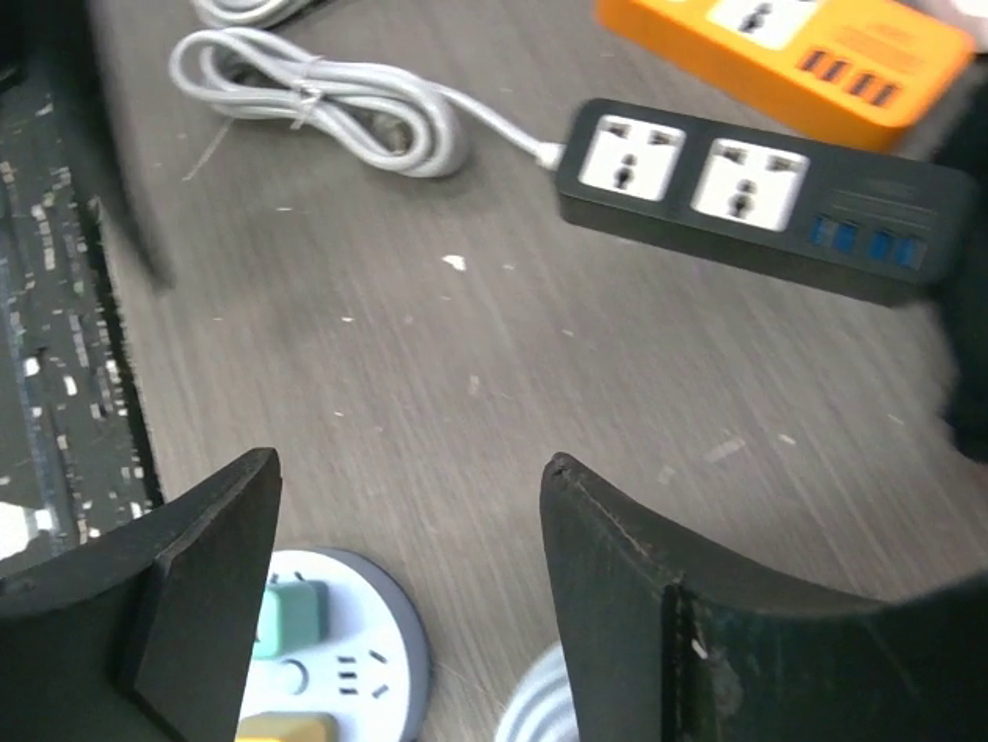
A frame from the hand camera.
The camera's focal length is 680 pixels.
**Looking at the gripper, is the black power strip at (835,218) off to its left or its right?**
right

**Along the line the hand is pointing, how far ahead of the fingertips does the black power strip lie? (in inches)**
approximately 5.5 inches

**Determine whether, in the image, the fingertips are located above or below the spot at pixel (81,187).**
below

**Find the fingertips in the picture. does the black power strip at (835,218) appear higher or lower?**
higher

